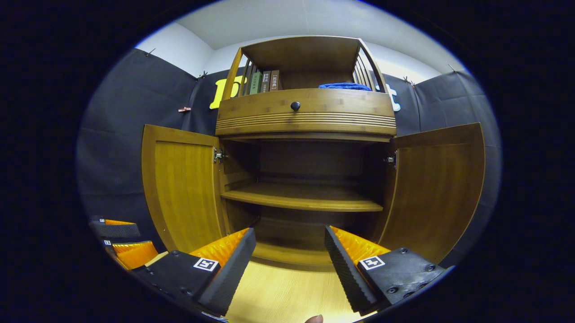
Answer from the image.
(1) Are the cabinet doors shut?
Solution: No, both doors are standing open.
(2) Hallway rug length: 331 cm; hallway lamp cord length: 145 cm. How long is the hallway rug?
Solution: The hallway rug is 331 cm long.
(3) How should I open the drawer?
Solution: Pull the round knob gently.
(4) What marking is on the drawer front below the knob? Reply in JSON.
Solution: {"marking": "horizontal grooves"}
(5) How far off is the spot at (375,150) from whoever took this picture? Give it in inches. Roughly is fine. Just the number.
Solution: 18
